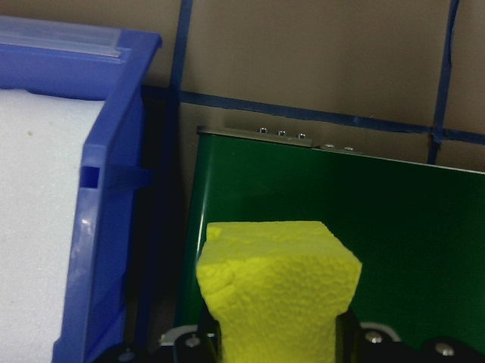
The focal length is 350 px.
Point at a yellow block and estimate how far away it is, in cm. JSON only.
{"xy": [276, 280], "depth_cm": 12.9}
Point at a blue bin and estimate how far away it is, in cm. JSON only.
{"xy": [88, 62], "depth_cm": 23.9}
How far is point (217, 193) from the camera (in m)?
0.240
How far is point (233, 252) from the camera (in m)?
0.136
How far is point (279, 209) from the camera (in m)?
0.243
